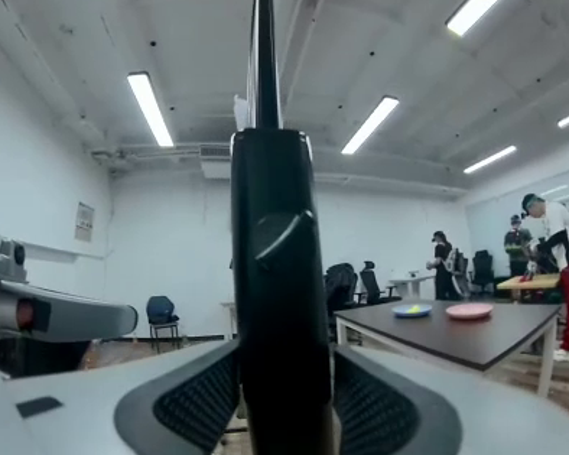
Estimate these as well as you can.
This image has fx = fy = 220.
Query: Find the distance between point (179,143) and the camera. Answer in meters. Format: JSON
Result: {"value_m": 2.76}
Query: Quick one: depth of the table at (461,332)? Answer in meters. Format: JSON
Result: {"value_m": 0.69}
